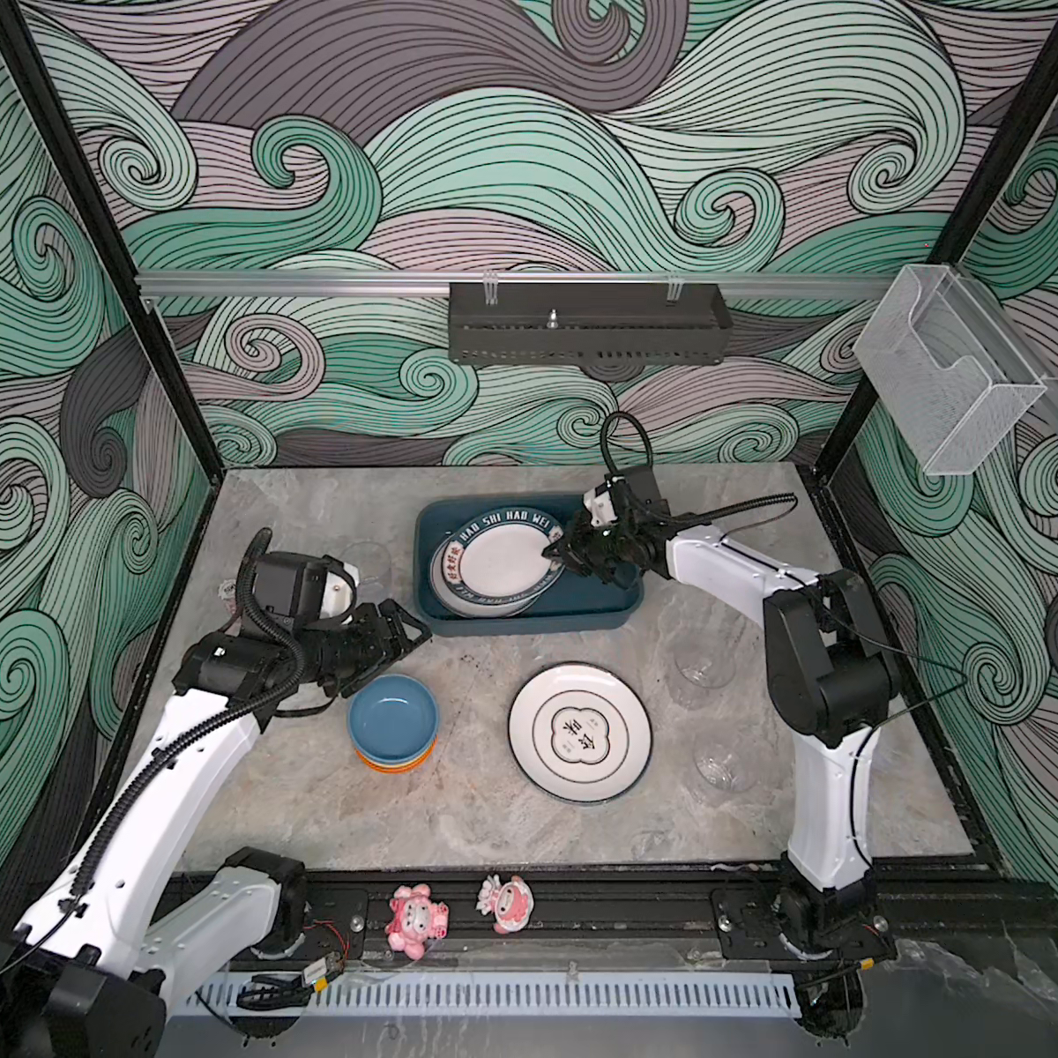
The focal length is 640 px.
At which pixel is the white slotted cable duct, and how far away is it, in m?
(368, 994), 0.711 m
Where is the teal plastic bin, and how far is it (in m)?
(581, 604), 1.007 m
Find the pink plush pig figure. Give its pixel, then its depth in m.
(416, 919), 0.722 m
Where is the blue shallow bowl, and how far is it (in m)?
(388, 720), 0.840 m
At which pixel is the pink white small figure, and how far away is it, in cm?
(510, 905), 73.3 cm
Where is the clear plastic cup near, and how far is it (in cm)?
(726, 763), 85.1 cm
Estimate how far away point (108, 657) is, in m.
0.940
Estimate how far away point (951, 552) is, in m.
0.961
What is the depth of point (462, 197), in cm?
90.7
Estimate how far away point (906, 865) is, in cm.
81.4
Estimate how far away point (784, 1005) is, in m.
0.704
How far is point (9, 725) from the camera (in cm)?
75.4
